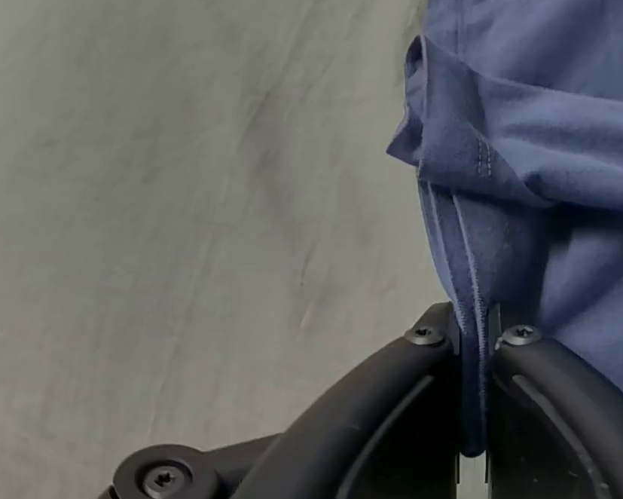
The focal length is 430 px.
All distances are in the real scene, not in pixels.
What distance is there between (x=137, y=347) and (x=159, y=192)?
0.235 feet

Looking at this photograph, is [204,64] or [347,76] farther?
[204,64]

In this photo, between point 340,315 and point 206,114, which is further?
point 206,114

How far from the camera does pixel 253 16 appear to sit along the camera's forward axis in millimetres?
230

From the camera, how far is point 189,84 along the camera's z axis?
22.6 centimetres

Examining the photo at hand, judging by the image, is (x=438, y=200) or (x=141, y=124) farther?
(x=141, y=124)

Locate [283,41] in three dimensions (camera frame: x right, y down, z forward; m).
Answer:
(-0.020, -0.108, 0.215)

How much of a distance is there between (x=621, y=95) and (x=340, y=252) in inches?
5.35

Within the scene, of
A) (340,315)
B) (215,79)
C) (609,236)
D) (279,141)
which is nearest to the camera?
(609,236)

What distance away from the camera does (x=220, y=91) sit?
0.216 m

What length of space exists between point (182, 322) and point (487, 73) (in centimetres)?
16.7

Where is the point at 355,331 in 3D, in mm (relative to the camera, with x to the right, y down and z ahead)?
(15, 30, 159)

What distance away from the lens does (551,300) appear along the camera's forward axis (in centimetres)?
12.4

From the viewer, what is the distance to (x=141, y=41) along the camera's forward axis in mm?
256

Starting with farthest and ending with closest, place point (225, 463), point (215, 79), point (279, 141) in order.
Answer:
point (215, 79), point (279, 141), point (225, 463)

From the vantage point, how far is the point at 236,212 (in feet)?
0.621

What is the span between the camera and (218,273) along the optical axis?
0.602 feet

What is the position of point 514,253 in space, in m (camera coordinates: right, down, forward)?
(0.061, 0.003, 0.122)

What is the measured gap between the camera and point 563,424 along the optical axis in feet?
0.210

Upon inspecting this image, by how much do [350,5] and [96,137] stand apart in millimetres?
167

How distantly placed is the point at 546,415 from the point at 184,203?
0.172 m

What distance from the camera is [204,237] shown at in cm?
19.1
